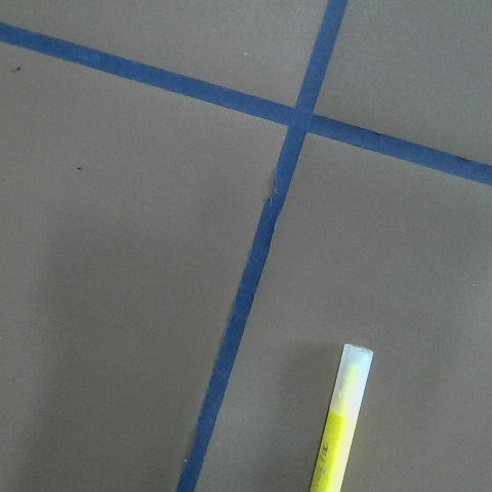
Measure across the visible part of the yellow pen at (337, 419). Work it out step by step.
Physical span ≈ 1.5 cm
Edges: (327, 417), (354, 423)
Span in the image = √((354 − 327)² + (423 − 417)²) = 28 px
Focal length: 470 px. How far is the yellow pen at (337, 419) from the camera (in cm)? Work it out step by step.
Distance = focal length × physical span ÷ span in the image = 470 × 1.5 ÷ 28 = 25.2 cm
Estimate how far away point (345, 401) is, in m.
0.255
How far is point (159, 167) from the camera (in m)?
0.262
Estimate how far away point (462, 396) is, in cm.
25.8
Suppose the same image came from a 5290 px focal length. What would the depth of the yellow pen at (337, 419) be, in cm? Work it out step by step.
Distance = focal length × physical span ÷ span in the image = 5290 × 1.5 ÷ 28 = 283.4 cm
